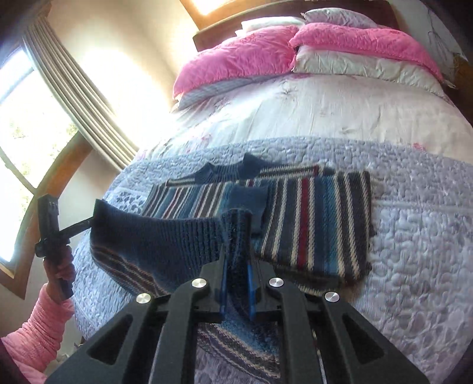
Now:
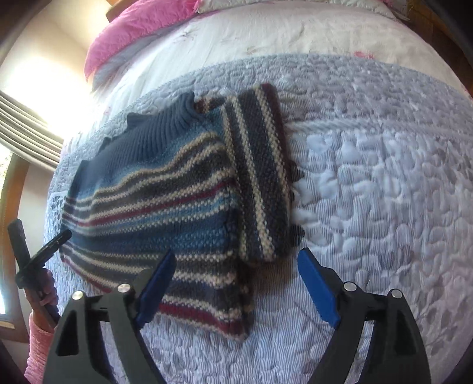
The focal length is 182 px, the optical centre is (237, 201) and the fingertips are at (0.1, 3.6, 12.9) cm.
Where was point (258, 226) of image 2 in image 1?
[352, 259]
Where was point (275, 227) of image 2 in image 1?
[361, 261]
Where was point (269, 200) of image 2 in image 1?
[359, 245]
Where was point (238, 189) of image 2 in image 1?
[340, 233]
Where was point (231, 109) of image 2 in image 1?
[342, 181]
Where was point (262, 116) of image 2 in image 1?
[362, 192]
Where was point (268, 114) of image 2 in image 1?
[365, 192]
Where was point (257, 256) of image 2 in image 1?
[347, 276]
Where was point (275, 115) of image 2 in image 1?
[369, 193]
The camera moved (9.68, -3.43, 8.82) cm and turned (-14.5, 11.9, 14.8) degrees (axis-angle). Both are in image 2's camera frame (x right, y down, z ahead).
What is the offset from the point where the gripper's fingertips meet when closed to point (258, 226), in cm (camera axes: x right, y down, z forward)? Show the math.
Match in image 1: (352, 259)
Lens distortion: too large to triangulate
Depth by eye ≈ 14.5 cm
Right of the camera = (x - centre x) * depth / focal length = (258 - 237) * 14.5 / 182 = 1.7 cm
Down from the camera = (y - centre y) * depth / focal length = (226 - 201) * 14.5 / 182 = 2.0 cm
From the fingertips = (right, down, depth) - fingertips = (1.7, 2.0, 14.5) - (0.1, 3.6, 12.9) = (1.6, -1.6, 1.6) cm
Between the fingers? no
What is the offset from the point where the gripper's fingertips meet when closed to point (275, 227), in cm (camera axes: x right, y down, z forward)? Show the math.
Match in image 1: (361, 261)
Lens distortion: too large to triangulate
Depth by eye ≈ 14.0 cm
Right of the camera = (x - centre x) * depth / focal length = (275 - 237) * 14.0 / 182 = 2.9 cm
Down from the camera = (y - centre y) * depth / focal length = (227 - 201) * 14.0 / 182 = 2.0 cm
From the fingertips = (right, down, depth) - fingertips = (2.9, 2.0, 14.0) - (0.1, 3.6, 12.9) = (2.8, -1.6, 1.1) cm
Between the fingers? maybe
